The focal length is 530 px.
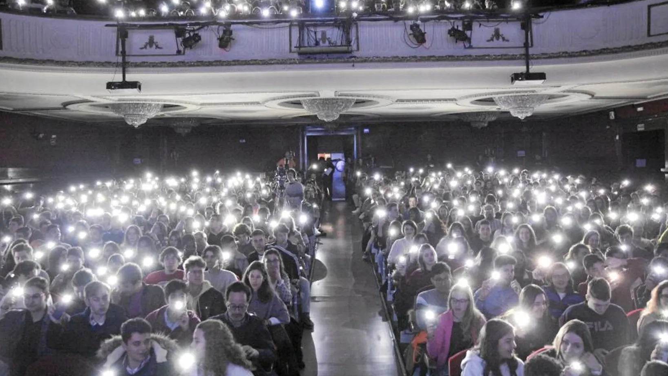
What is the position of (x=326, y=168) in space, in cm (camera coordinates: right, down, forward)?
(-28, -74, 2062)

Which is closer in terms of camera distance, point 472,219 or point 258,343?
point 258,343

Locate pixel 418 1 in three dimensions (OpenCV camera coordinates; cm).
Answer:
(196, -431, 1227)

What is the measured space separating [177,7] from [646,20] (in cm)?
988

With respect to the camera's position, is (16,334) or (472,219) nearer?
(16,334)

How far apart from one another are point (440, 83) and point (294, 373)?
788 cm

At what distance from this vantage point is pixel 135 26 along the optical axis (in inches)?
386

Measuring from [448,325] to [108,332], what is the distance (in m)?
2.65

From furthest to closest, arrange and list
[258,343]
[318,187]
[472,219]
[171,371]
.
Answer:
1. [318,187]
2. [472,219]
3. [258,343]
4. [171,371]

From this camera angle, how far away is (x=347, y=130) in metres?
22.6

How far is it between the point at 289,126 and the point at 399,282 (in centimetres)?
1694

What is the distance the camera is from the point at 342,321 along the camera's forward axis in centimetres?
707

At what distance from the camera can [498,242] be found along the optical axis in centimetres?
648

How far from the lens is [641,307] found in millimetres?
5202

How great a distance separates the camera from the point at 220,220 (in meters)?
8.12

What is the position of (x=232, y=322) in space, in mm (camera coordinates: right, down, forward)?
(-793, 1050, 4172)

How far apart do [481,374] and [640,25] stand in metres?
8.54

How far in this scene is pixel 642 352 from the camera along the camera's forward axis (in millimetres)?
3612

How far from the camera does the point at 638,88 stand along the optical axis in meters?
12.2

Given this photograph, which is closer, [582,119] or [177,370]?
[177,370]

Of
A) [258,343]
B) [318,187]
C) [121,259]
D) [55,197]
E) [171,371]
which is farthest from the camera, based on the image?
[318,187]

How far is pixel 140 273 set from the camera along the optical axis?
4.94 meters

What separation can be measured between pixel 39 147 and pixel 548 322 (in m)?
17.1
